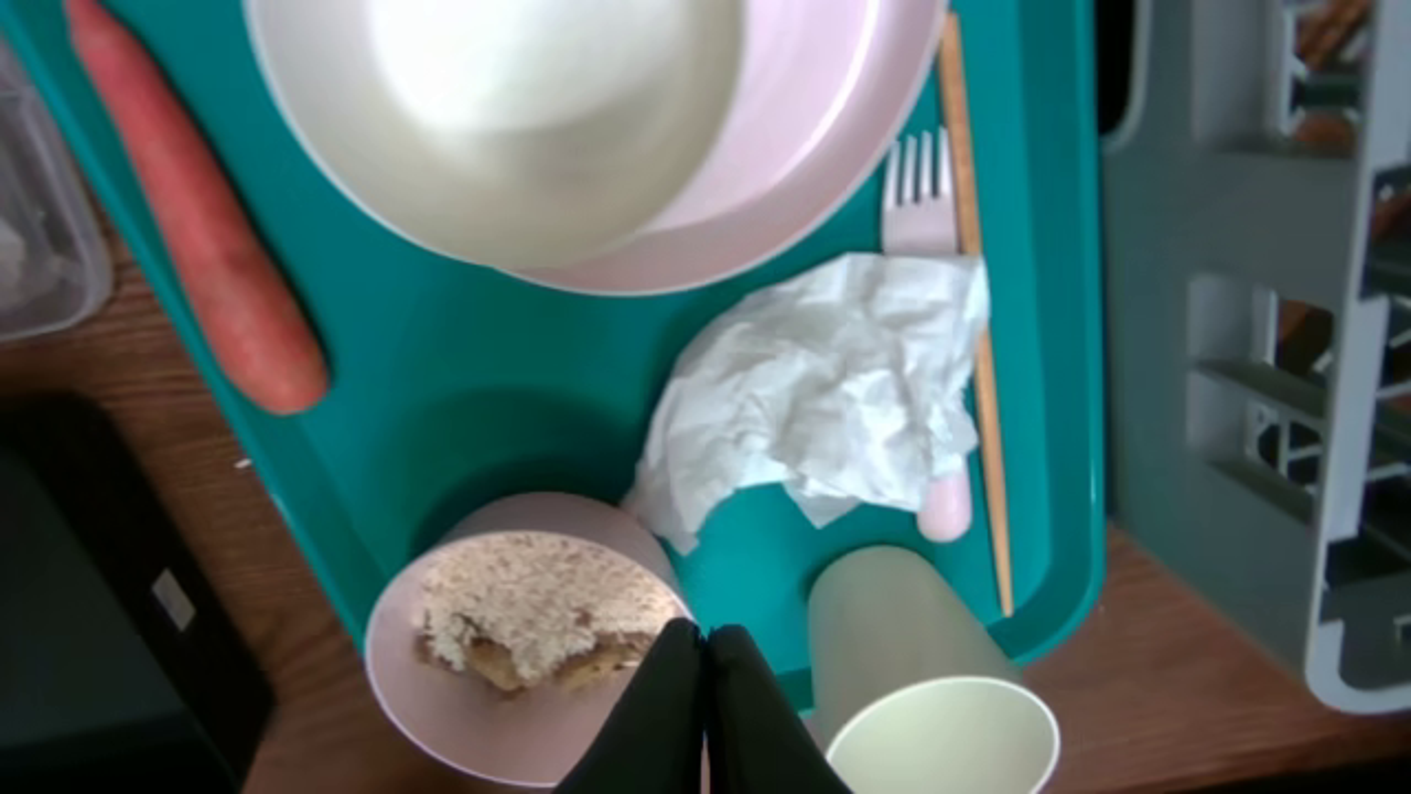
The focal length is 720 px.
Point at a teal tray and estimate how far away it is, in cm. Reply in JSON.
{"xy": [472, 411], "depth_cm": 26.4}
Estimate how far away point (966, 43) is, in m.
0.222
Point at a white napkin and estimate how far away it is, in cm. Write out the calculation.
Location: (810, 400)
Endpoints: (652, 424), (973, 366)
Size in pixels = √((973 - 652)² + (424 - 366)²) = 326 px
Actual size ≈ 11.0 cm
Depth = focal length · actual size / size in pixels = 720 · 11.0 / 326 = 24.3 cm
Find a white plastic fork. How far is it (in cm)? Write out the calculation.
Location: (918, 188)
Endpoints: (885, 191), (953, 191)
Size in pixels = 953 - 885 = 68 px
Actual size ≈ 2.3 cm
Depth = focal length · actual size / size in pixels = 720 · 2.3 / 68 = 24.4 cm
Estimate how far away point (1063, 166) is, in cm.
23.1
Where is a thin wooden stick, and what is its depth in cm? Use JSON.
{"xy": [953, 65], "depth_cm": 22.1}
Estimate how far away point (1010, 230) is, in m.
0.247
